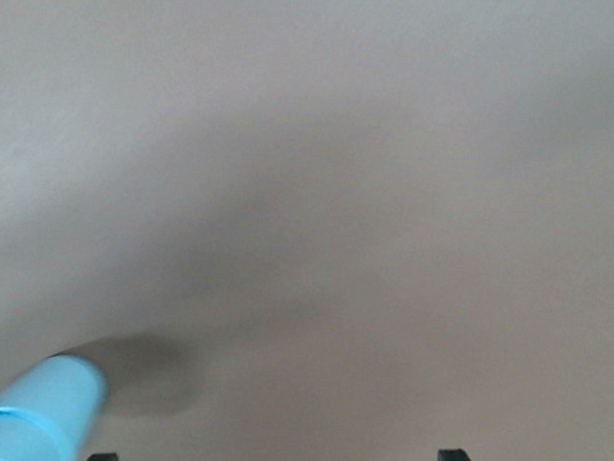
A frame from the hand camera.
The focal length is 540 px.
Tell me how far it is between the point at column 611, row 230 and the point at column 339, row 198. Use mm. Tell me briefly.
Around 187 millimeters.
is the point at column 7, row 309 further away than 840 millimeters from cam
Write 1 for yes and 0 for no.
0
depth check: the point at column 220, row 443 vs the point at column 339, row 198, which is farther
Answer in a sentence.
The point at column 220, row 443 is more distant.
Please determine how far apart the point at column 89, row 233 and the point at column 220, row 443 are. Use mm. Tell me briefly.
Estimated: 206 millimeters.
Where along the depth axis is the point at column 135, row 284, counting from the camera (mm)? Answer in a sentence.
That's 398 millimeters.
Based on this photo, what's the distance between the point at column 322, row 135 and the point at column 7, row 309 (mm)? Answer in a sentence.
That's roughly 271 millimeters.
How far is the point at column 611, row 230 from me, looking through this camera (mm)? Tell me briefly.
Looks like 361 millimeters.
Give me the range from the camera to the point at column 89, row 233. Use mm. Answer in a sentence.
It's roughly 387 millimeters from the lens.
